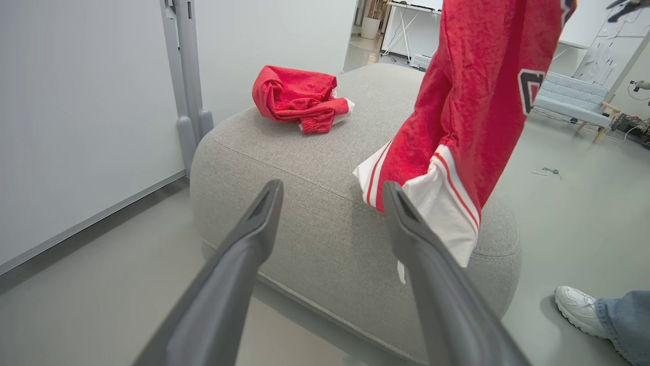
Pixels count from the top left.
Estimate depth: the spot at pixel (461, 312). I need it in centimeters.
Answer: I'd estimate 5.7 cm.
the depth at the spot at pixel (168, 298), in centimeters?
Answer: Maybe 49.5 cm.
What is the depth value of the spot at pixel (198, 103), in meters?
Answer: Approximately 0.676 m.
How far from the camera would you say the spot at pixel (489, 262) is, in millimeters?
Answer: Around 295 mm.
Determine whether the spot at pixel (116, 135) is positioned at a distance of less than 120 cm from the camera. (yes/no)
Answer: yes
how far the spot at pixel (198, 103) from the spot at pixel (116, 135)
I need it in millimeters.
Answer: That's roughly 218 mm.
